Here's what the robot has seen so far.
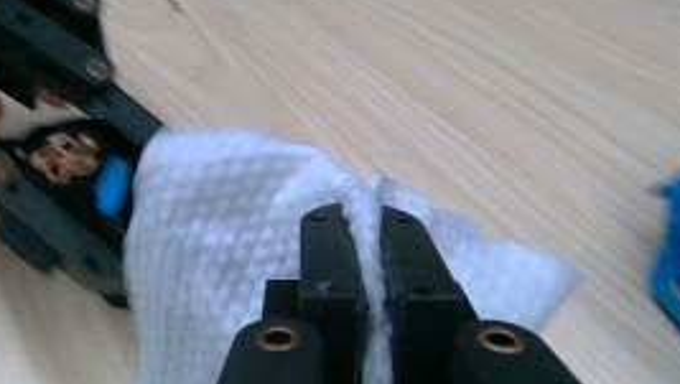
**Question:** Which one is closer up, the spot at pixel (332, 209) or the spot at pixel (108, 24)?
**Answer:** The spot at pixel (332, 209)

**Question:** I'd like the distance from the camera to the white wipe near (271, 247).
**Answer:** 10.6 centimetres

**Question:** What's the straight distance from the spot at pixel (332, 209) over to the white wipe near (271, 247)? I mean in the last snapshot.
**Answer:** 1.5 centimetres

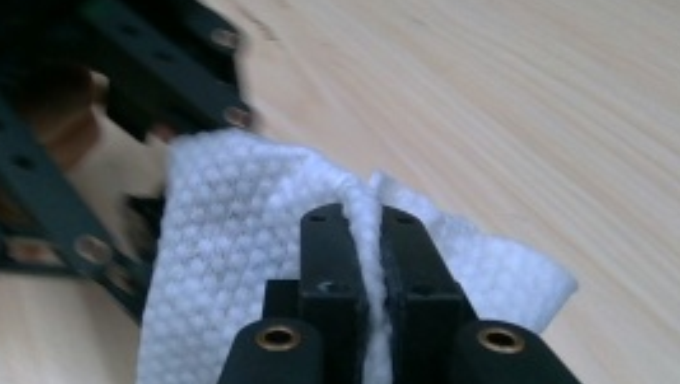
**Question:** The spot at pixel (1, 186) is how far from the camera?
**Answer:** 11.2 centimetres

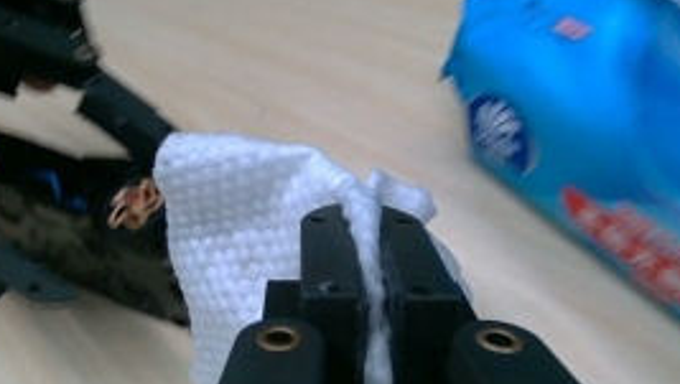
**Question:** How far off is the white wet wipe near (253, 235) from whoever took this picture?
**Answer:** 11.7 centimetres

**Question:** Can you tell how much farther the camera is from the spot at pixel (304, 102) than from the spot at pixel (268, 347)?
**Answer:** 21.5 centimetres

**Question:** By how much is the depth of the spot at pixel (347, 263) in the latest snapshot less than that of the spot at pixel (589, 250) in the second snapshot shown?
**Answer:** 12.9 centimetres

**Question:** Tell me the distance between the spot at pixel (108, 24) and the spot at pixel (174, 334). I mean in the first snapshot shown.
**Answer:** 24.8 centimetres

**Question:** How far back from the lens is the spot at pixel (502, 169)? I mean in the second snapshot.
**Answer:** 24.1 centimetres

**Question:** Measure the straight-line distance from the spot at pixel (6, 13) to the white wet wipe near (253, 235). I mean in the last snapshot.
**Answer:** 11.7 centimetres

